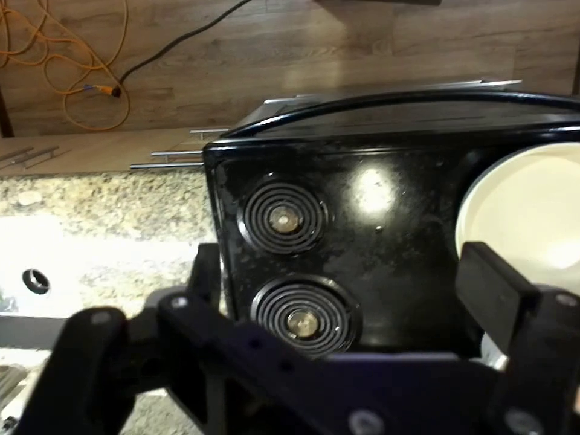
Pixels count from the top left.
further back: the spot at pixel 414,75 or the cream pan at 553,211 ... The spot at pixel 414,75.
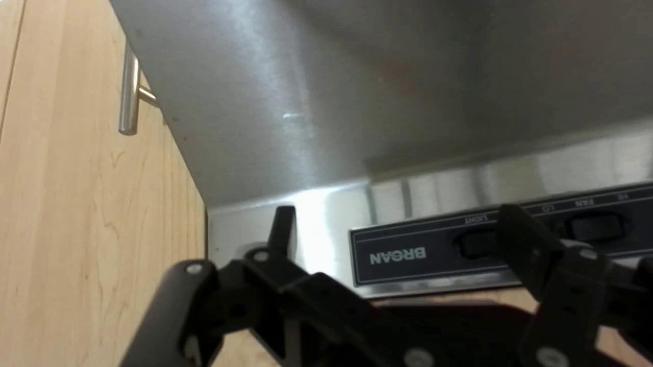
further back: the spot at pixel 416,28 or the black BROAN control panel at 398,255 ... The black BROAN control panel at 398,255.
